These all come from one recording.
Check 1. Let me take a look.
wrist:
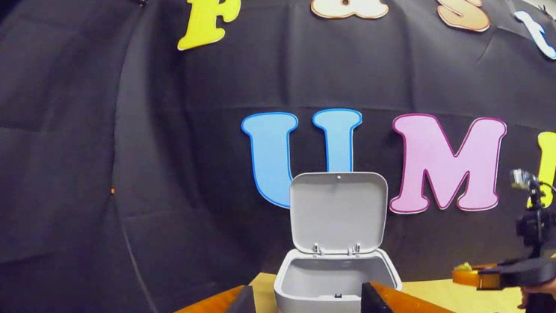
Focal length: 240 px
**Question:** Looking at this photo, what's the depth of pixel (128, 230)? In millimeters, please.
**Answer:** around 630 millimeters

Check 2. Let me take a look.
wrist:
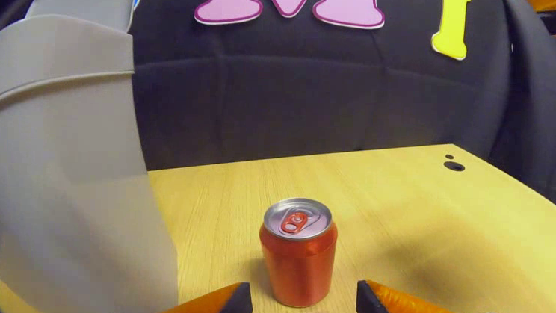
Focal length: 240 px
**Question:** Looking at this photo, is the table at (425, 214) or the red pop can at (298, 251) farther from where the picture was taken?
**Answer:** the table

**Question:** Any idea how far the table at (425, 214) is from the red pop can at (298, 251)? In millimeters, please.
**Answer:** around 278 millimeters

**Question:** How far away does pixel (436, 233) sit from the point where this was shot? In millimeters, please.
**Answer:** around 281 millimeters

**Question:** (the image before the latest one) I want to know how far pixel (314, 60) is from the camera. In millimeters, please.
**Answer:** around 617 millimeters

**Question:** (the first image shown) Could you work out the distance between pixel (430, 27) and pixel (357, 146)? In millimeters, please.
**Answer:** around 495 millimeters

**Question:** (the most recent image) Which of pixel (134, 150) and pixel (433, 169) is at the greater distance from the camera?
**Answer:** pixel (433, 169)

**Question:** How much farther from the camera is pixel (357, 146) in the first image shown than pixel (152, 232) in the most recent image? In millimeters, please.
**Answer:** 397 millimeters

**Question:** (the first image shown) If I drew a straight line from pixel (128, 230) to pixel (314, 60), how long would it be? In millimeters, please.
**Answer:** around 815 millimeters

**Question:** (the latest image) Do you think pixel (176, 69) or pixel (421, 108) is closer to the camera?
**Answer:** pixel (176, 69)

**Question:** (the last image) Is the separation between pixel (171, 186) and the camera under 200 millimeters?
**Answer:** no

